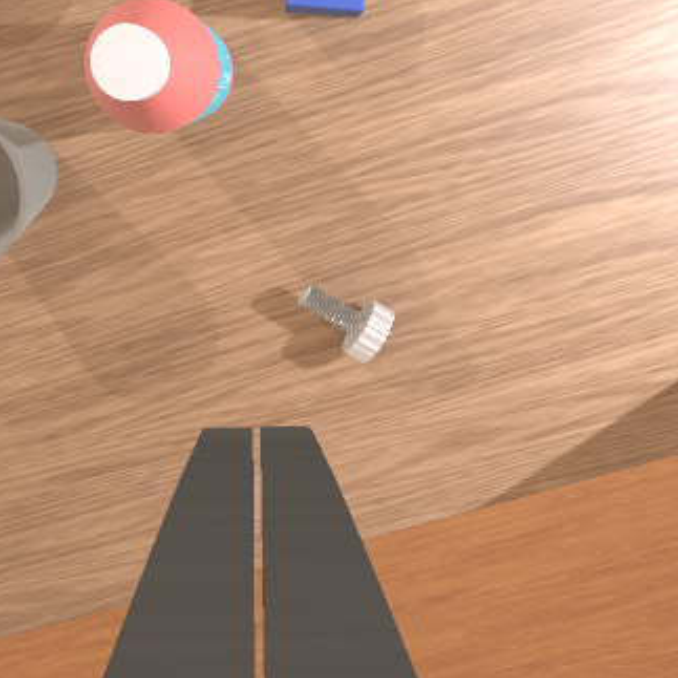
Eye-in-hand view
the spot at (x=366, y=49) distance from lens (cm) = 47
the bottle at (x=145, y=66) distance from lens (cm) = 30
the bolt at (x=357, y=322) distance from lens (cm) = 50
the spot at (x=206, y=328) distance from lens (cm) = 52
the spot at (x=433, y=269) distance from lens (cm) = 52
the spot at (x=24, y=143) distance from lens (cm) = 41
